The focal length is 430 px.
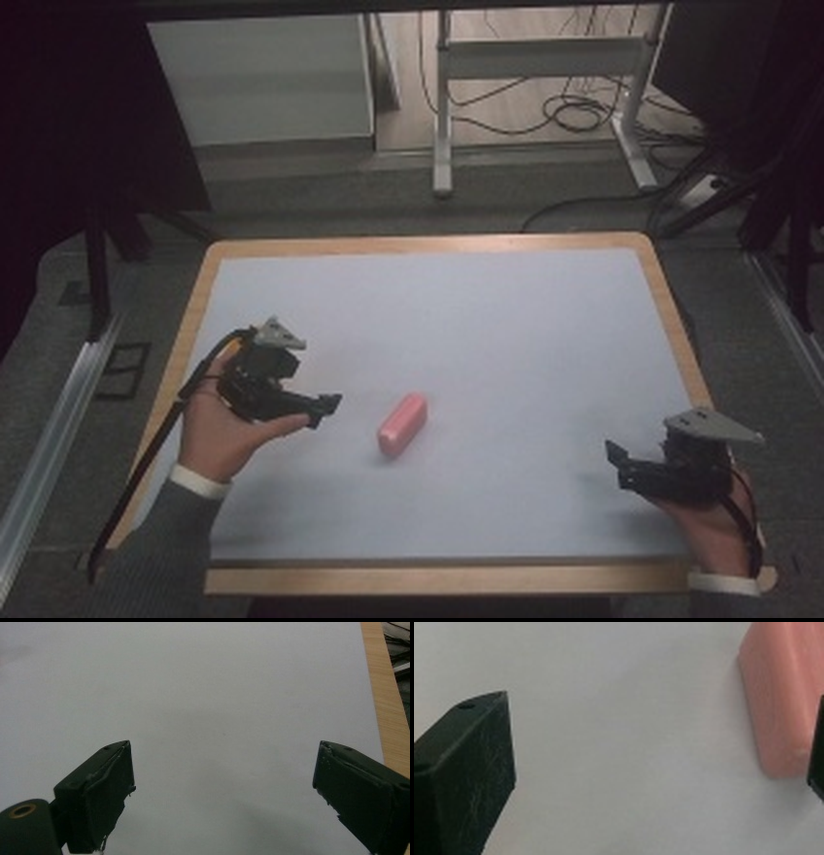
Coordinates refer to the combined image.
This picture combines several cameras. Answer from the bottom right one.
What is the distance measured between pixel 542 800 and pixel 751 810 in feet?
0.342

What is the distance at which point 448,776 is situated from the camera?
77 millimetres

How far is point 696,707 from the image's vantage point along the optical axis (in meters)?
0.229

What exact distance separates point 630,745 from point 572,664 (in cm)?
5.6

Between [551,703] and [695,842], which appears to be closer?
[695,842]

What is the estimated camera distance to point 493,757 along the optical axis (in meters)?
0.097

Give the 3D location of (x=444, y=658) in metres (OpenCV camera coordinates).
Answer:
(-0.097, -0.044, 0.240)

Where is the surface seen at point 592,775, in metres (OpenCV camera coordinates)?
(-0.013, 0.018, 0.219)

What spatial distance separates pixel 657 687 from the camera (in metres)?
0.233

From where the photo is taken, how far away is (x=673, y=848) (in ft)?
0.679

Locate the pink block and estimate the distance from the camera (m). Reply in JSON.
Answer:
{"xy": [793, 680], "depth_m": 0.178}

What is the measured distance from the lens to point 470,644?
0.797 feet

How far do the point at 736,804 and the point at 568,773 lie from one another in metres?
0.086

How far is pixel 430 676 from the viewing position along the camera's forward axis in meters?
0.237

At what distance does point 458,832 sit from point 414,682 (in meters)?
0.182

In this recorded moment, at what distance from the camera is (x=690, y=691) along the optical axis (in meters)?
0.232

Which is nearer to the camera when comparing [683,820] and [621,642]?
[683,820]
